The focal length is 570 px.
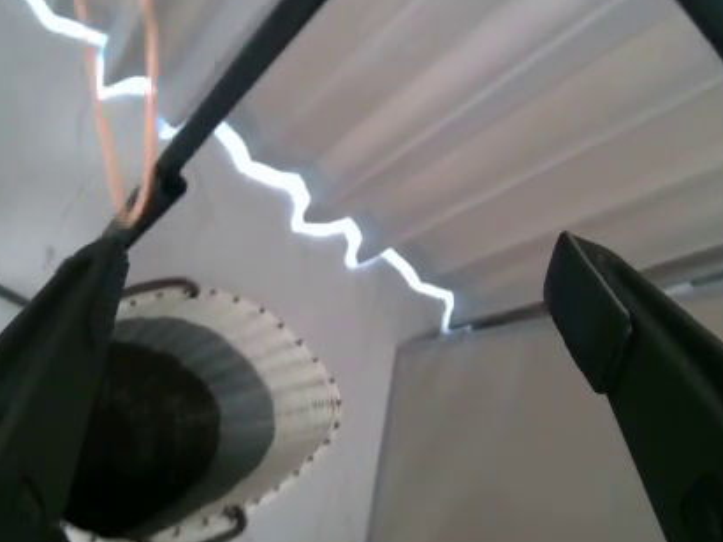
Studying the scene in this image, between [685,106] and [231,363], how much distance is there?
0.964 metres

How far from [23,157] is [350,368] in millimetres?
958

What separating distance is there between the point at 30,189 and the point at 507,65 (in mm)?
992

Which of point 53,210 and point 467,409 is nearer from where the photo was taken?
point 53,210

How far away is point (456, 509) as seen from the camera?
1279mm

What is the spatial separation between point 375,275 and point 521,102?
2.421 feet

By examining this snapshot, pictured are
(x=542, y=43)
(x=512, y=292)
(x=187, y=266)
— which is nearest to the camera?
(x=542, y=43)

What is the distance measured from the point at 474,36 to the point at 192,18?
566mm

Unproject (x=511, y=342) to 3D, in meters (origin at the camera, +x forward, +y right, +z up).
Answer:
(1.446, 0.362, -0.174)

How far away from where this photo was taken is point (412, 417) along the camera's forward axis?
4.999 feet

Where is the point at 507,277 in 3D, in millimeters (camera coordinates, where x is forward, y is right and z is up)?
(1662, 407, -16)

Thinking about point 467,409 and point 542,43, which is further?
point 467,409

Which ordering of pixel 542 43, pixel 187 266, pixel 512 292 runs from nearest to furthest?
pixel 542 43, pixel 187 266, pixel 512 292

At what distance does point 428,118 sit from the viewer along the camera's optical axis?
1265 mm

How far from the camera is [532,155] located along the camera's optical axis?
50.52 inches

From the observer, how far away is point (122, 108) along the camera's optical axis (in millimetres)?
1321

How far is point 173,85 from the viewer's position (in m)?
1.303

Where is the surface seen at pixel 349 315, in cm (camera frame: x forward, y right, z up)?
(162.9, -3.9, -12.6)

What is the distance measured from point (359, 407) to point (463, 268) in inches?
19.59

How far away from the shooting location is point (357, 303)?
1669 millimetres

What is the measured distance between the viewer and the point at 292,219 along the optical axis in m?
1.605

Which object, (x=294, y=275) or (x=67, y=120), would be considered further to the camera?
(x=294, y=275)

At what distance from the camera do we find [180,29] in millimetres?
1163
